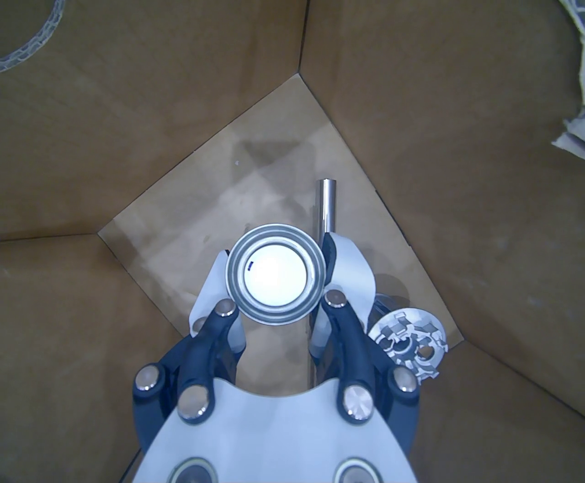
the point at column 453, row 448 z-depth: 15 cm
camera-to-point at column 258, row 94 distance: 16 cm
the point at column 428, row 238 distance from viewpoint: 16 cm
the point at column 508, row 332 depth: 13 cm
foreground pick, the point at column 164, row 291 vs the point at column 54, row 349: the point at column 54, row 349
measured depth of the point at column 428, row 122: 10 cm
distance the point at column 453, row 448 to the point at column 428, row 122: 22 cm
